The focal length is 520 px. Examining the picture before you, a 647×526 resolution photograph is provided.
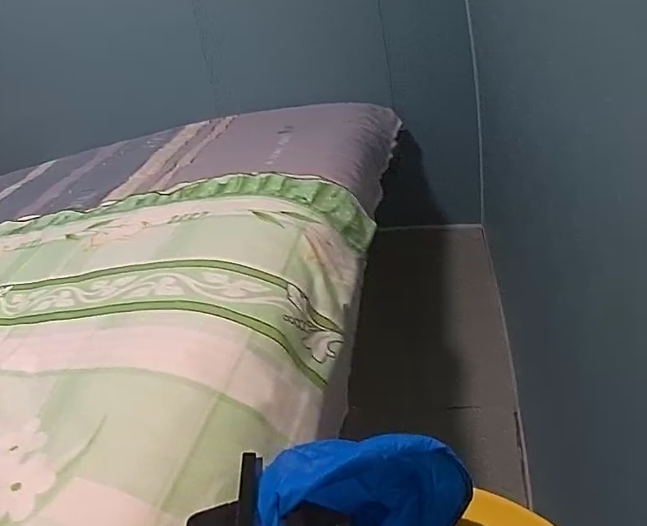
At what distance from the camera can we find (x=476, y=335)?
1.22 metres

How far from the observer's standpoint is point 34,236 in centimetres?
86.0

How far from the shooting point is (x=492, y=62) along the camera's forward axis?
1174mm

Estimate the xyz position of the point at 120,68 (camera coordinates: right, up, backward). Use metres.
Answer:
(-0.707, 0.726, -1.667)

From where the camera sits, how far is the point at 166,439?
355 millimetres

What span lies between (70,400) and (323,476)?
39.0cm

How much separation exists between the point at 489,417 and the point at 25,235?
1005 millimetres

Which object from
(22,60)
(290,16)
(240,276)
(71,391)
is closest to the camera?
(71,391)

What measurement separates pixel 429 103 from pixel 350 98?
10.01 inches

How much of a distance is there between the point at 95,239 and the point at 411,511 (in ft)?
2.46

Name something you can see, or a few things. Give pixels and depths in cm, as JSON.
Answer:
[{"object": "narrow grey floor strip", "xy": [436, 328], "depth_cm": 127.5}, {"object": "bed", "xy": [135, 328], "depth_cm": 48.2}, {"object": "crumpled blue glove", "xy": [377, 487], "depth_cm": 10.5}]

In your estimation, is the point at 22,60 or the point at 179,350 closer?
the point at 179,350

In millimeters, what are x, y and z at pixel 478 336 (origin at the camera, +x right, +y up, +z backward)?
(385, -173, -1219)

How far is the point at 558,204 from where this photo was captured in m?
0.70

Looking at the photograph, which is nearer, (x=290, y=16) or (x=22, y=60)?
(x=290, y=16)

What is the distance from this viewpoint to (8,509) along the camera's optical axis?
29.3 centimetres

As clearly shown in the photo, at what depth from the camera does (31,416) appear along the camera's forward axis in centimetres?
40.6

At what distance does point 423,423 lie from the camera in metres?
0.99
